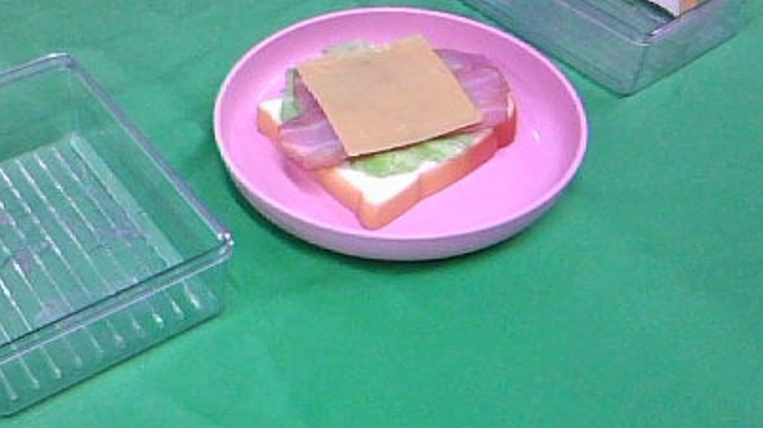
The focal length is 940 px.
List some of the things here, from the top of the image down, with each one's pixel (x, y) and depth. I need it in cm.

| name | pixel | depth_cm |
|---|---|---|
| sandwich | [383, 130] | 52.1 |
| bread slice | [375, 200] | 49.9 |
| pink plate | [486, 208] | 52.1 |

